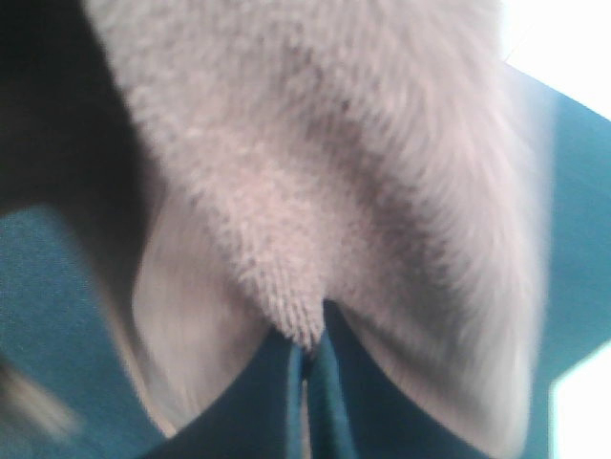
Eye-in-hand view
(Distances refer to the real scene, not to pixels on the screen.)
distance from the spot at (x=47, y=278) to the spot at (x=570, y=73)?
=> Roughly 73.2 centimeters.
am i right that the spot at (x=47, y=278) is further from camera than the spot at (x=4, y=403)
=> Yep.
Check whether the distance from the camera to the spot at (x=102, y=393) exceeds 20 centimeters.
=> Yep.
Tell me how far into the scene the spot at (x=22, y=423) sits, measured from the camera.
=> Roughly 24.5 centimeters.
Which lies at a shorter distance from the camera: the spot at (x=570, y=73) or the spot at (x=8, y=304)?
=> The spot at (x=8, y=304).
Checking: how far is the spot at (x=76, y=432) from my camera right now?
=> Roughly 25.3 centimeters.
